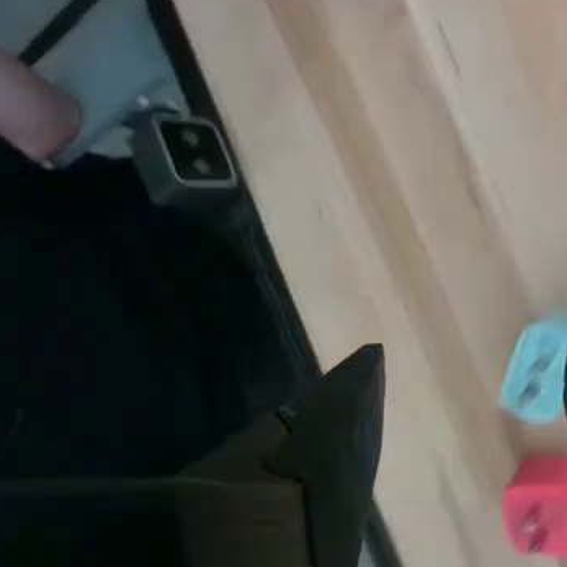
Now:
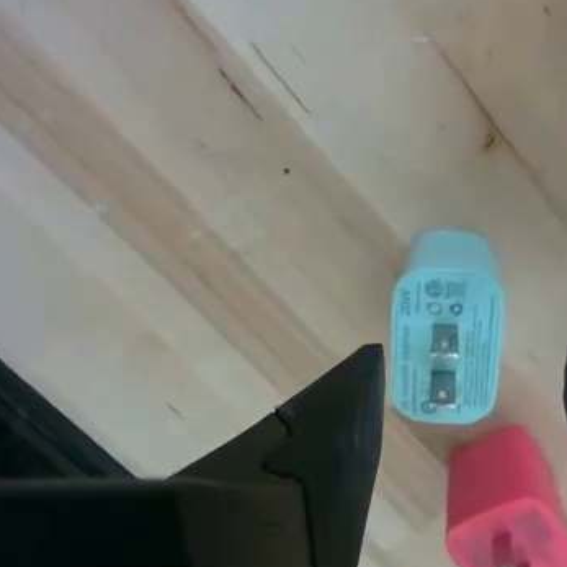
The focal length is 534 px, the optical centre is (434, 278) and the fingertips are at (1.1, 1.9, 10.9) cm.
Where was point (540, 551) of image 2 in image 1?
[558, 523]
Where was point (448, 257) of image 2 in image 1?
[558, 323]
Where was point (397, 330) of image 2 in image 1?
[516, 352]
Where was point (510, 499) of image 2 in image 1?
[548, 483]
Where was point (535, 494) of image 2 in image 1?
[565, 486]
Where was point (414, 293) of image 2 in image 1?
[532, 338]
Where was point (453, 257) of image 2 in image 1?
[561, 323]
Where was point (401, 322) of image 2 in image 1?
[519, 348]
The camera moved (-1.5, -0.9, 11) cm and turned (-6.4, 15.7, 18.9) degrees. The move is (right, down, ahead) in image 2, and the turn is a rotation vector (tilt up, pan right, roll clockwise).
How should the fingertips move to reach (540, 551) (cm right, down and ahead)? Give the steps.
In image 1: (558, 523)
Lens distortion: small
With the camera's turn undone = (558, 523) rotated by (6.4, -15.7, -18.9) degrees = (467, 421)
Disparity in y = 421 − 551 = -130 px
Pixels from centre = 421 − 278 = 143 px
Depth = (focal length × move down − pixels from centre × move ahead) / disparity = (534 × (-0.9) − 143 × 11) / (-130) = (-480.6 − 1573) / (-130) = -2053.6 / (-130) = 15.8 cm
Right of the camera = (x − centre x) × depth / focal length = (540 − 434) × 15.8 / 534 = 3.1 cm
Down from the camera = (y − centre y) × depth / focal length = (551 − 278) × 15.8 / 534 = 8.1 cm
From the fingertips = (right, down, depth) − fingertips = (3.1, 8.1, 15.8) − (1.1, 1.9, 10.9) = (2.0, 6.2, 4.9) cm
Between the fingers? no
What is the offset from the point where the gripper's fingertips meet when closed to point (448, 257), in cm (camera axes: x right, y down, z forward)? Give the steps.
In image 1: (558, 323)
Lens distortion: small
With the camera's turn undone = (558, 323) rotated by (6.4, -15.7, -18.9) degrees = (410, 246)
Disparity in x = 410 − 448 = -38 px
Pixels from centre = 410 − 434 = -24 px
Depth = (focal length × move right − pixels from centre × move ahead) / disparity = (534 × (-1.5) − (-24) × 11) / (-38) = (-801 − (-264)) / (-38) = -537 / (-38) = 14.1 cm
Right of the camera = (x − centre x) × depth / focal length = (448 − 434) × 14.1 / 534 = 0.4 cm
Down from the camera = (y − centre y) × depth / focal length = (257 − 278) × 14.1 / 534 = -0.6 cm
From the fingertips = (right, down, depth) − fingertips = (0.4, -0.6, 14.1) − (1.1, 1.9, 10.9) = (-0.7, -2.5, 3.2) cm
Between the fingers? no
